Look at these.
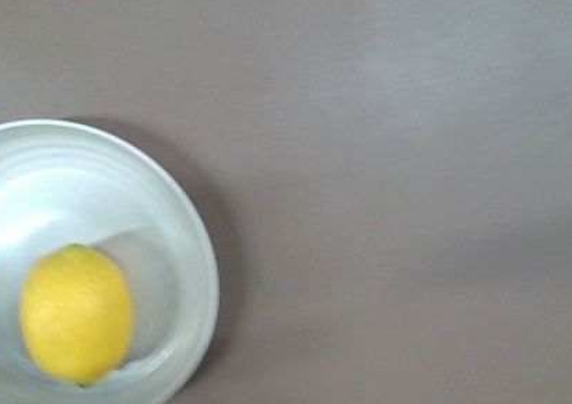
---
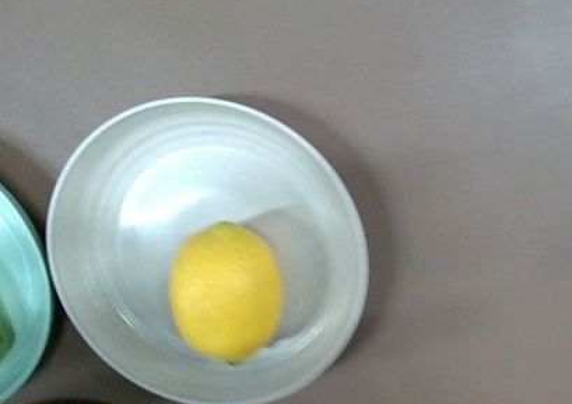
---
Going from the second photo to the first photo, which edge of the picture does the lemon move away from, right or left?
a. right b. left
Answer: a.
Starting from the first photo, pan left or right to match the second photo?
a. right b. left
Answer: b.
